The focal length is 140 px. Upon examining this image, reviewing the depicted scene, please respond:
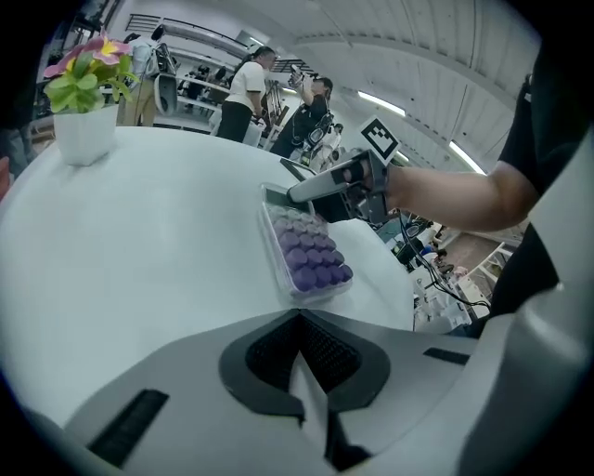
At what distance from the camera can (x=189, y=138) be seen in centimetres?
22.0

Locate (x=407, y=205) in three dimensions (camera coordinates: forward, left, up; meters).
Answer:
(0.212, -0.203, 0.061)

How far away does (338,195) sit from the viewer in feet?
0.75

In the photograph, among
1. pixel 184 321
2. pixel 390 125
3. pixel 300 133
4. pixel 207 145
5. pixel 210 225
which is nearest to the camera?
pixel 184 321

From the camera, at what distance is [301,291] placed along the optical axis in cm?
12.4

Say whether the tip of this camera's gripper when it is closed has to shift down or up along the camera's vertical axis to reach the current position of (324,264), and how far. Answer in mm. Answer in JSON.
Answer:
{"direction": "up", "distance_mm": 25}

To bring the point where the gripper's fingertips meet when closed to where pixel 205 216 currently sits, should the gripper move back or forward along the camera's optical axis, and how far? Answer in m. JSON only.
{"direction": "forward", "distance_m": 0.026}

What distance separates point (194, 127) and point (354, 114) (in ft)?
16.48

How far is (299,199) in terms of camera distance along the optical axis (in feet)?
0.60

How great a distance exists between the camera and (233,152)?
27.8cm

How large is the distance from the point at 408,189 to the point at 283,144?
1555mm

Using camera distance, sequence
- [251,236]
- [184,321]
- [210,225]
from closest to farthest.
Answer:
[184,321], [210,225], [251,236]

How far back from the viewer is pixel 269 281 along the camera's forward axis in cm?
13.5

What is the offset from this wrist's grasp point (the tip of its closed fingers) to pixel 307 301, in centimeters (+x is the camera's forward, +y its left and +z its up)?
(3.2, -0.4, -1.3)

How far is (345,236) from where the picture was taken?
1.006ft

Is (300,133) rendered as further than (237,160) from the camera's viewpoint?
Yes

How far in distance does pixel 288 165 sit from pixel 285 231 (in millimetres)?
317

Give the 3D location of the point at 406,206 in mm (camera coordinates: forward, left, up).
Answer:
(213, -199, 59)

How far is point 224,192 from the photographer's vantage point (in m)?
0.17

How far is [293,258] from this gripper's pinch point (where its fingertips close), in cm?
4.3

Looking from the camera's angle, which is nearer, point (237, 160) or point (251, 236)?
point (251, 236)

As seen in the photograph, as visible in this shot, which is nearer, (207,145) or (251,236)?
(251,236)

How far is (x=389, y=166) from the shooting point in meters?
0.18

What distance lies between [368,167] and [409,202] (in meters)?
0.12

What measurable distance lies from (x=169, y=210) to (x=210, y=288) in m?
0.09

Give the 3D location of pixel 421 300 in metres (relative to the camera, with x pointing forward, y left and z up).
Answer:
(1.550, -1.840, -0.903)

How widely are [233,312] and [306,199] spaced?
0.513 feet
